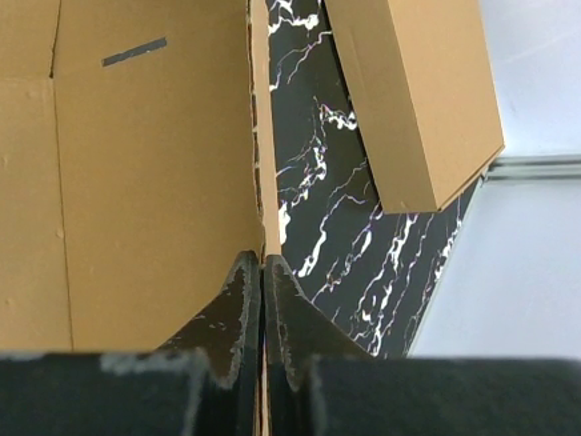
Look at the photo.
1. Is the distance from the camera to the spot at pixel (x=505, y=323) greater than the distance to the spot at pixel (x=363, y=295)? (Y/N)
Y
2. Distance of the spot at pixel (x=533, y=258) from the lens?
68.3 centimeters
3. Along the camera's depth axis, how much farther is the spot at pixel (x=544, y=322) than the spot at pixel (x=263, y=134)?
45.8 centimeters
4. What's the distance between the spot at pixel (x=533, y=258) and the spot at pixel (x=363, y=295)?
27.5 centimeters
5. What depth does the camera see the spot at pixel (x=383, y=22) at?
46.5 centimeters
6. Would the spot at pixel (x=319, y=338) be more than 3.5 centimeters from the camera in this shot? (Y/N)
Y
